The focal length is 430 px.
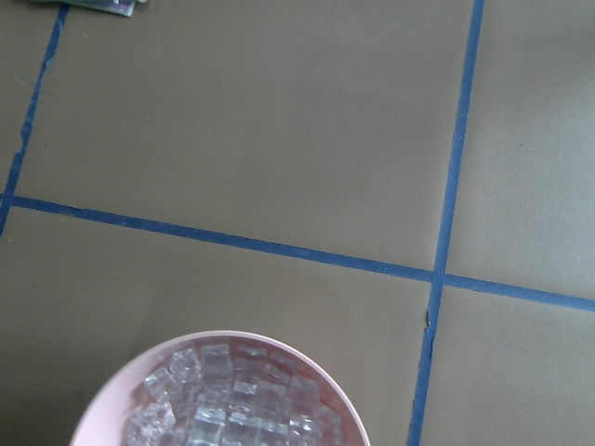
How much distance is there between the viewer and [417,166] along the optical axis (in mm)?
398

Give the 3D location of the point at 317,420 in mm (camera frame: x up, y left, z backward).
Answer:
(-148, -14, -319)

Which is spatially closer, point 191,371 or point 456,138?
point 191,371

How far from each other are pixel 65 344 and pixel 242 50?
318mm

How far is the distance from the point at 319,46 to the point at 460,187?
19.0cm

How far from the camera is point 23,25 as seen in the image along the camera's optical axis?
0.427 m

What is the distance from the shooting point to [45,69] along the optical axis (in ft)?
1.379

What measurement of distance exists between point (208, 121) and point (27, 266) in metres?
0.214

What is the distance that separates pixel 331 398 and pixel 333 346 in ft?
0.206

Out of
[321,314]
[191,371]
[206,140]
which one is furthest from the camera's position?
[206,140]

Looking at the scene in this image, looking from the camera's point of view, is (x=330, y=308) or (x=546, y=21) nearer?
(x=330, y=308)

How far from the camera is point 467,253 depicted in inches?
15.22

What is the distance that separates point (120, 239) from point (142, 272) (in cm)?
3.8

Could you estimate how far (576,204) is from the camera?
390 millimetres

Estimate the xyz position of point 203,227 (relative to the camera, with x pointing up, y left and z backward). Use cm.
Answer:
(-0.5, 8.8, -39.5)

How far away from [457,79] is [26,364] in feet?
1.557

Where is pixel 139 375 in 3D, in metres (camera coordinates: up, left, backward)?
(-0.112, 0.115, -0.312)

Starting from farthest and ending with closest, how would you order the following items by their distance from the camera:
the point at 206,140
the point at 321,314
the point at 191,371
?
the point at 206,140 → the point at 321,314 → the point at 191,371

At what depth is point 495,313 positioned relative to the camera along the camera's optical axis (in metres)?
0.379

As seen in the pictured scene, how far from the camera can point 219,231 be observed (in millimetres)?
394

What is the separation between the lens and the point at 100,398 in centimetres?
28.2

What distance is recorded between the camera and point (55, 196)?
402mm

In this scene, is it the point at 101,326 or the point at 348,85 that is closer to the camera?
the point at 101,326
